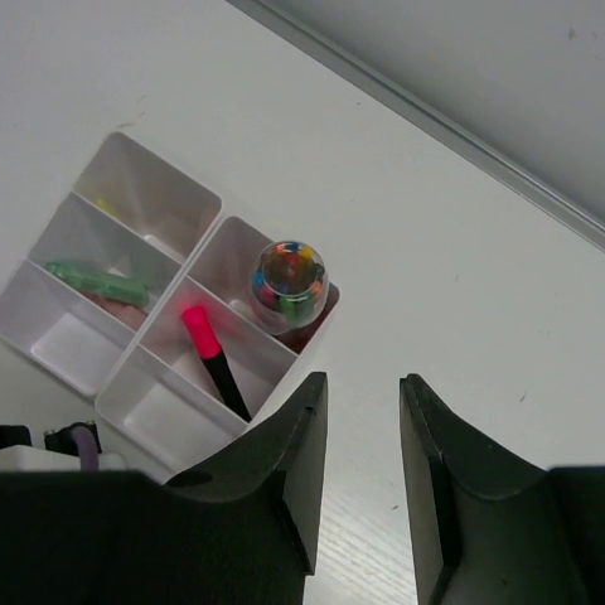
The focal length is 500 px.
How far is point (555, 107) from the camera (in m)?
0.545
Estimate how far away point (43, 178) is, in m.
0.448
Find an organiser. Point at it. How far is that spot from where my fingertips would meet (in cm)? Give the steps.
Where the fingertips would meet: at (362, 380), depth ≈ 14.9 cm
Organiser: at (143, 371), depth ≈ 36.2 cm
Forward = object depth − fingertip depth = 36.2 − 14.9 = 21.3 cm
Right of the fingertips ≈ -16.5 cm
Down from the fingertips ≈ 2.4 cm
Straight-line distance = √(forward² + right² + down²) = √(21.3² + (-16.5)² + 2.4²) = 27.0 cm
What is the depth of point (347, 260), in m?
0.489
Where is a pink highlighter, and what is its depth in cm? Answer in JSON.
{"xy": [207, 345], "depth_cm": 35.5}
